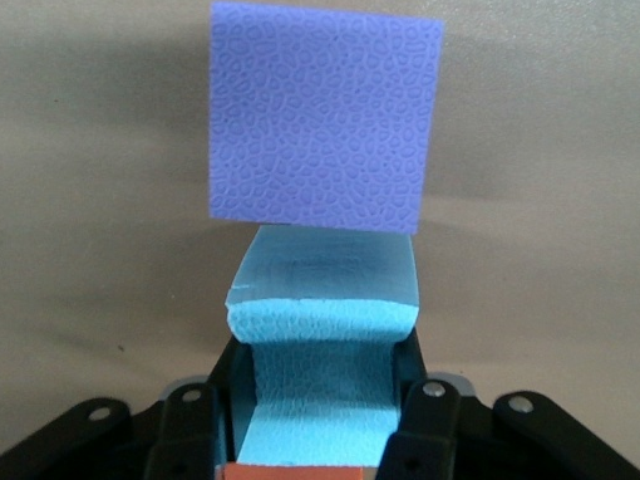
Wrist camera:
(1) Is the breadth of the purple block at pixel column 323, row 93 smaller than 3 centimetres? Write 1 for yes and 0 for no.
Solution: 0
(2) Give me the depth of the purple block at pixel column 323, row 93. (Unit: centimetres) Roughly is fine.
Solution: 13
